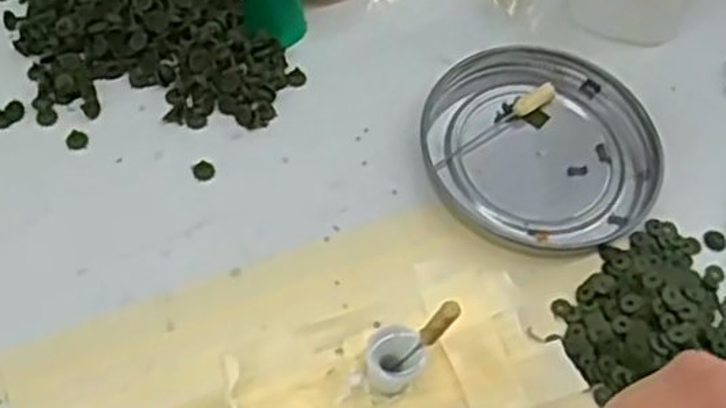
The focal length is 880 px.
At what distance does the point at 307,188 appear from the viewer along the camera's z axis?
0.30 m

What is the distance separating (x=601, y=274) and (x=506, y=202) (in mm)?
37

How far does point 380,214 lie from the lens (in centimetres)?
29.3

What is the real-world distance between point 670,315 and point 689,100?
9.2 centimetres

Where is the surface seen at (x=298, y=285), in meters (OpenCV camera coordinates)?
(-0.020, 0.026, 0.278)

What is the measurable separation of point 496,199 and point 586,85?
0.06 meters

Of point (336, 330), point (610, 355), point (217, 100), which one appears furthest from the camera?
point (217, 100)

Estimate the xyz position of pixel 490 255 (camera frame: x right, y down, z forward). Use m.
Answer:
(0.040, 0.016, 0.287)

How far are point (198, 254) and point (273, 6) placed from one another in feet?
0.31

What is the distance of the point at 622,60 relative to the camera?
33.3cm

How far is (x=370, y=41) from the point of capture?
33.1 centimetres

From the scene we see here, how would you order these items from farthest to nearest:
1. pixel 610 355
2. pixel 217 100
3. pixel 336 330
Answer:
pixel 217 100 > pixel 610 355 > pixel 336 330

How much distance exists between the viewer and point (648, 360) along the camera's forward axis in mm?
271

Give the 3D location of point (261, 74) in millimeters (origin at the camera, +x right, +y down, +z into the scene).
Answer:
(-36, -46, 312)

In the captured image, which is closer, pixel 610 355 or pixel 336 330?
pixel 336 330

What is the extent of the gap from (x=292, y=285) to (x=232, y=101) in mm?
71

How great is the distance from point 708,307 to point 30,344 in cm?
20.8

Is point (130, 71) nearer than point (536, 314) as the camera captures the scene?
No

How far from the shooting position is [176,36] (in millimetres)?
309

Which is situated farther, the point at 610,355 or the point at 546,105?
the point at 546,105

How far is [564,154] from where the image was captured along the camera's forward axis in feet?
1.02

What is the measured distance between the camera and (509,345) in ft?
0.79

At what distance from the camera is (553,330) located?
27.9cm
